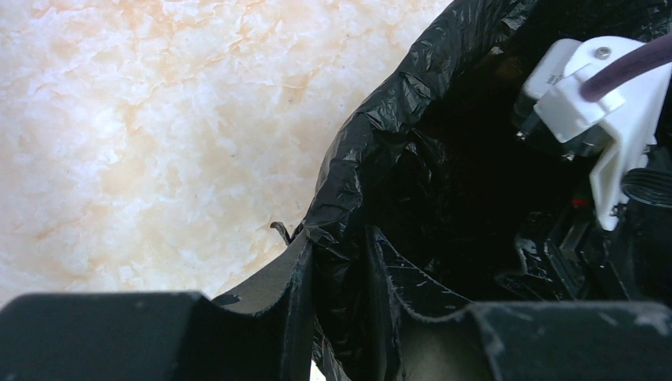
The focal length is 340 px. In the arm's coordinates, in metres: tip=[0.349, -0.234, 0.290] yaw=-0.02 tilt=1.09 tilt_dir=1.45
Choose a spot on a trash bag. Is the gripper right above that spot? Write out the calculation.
Trash bag: pixel (380, 159)
Going straight down, the gripper lands at: (341, 235)
Gap right in the image ~ 0.010 m
Gap up in the image ~ 0.027 m
Image right, in the arm's axes = (cos(yaw), sin(yaw)) = (cos(-0.02), sin(-0.02)) = (1.000, -0.020)
Image up, in the arm's axes = (-sin(yaw), cos(yaw)) = (0.020, 1.000)
Move = gap right * image right + gap up * image up = 0.010 * (1.000, -0.020) + 0.027 * (0.020, 1.000) = (0.011, 0.027) m
New position = tip + move = (0.349, -0.234) + (0.011, 0.027) = (0.360, -0.207) m
Length of the move = sqrt(0.011**2 + 0.027**2) = 0.029 m
Lined up (within 0.02 m)? 0.029 >= 0.02, so no
